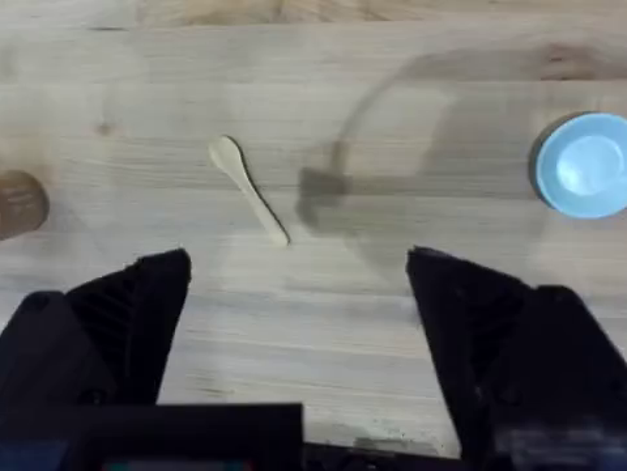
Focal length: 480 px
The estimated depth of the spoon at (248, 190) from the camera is 0.413 m.
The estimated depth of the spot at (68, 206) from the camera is 0.443 m.
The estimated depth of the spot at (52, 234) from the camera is 0.452 m.
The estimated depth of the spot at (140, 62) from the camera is 0.404 m.
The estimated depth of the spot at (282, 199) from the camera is 0.415 m.
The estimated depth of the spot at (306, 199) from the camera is 0.413 m.
